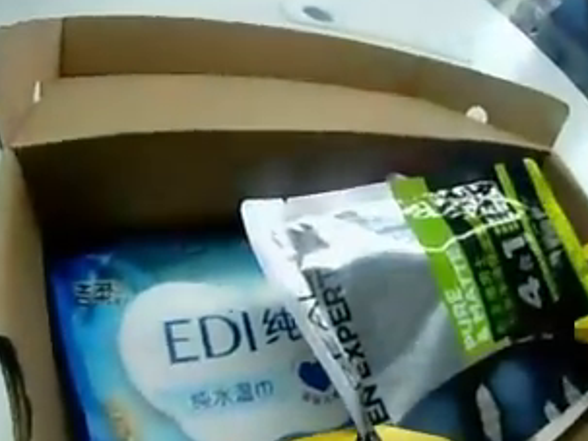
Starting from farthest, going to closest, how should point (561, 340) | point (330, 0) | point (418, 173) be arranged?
point (330, 0), point (418, 173), point (561, 340)

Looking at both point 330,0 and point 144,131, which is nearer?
point 144,131

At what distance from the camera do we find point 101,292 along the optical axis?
0.145m

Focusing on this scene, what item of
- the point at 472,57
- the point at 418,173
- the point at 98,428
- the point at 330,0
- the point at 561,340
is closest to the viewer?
the point at 98,428

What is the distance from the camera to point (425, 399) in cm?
12.1

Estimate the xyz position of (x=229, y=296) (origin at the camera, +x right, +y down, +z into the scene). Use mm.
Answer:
(-27, 31, 167)

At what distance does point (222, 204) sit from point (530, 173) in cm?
15.0

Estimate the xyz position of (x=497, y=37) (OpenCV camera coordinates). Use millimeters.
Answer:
(402, -389, 713)

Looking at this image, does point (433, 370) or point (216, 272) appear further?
point (216, 272)

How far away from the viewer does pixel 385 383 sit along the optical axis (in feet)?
0.398

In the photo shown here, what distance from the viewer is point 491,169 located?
17.8cm

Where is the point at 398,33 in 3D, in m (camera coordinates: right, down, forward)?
(0.131, -0.254, 0.501)

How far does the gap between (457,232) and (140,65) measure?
0.716ft

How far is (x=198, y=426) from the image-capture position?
5.20 inches

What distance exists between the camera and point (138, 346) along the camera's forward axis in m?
0.141

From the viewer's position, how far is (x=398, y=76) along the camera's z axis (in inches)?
13.09

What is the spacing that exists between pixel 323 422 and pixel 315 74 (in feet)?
0.799

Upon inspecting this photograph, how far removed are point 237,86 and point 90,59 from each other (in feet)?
0.333

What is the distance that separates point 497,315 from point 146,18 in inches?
10.23

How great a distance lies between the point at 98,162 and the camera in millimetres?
130

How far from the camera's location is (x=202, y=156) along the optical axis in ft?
0.485

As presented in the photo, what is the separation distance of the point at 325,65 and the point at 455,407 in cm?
25.8

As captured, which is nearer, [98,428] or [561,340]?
[98,428]
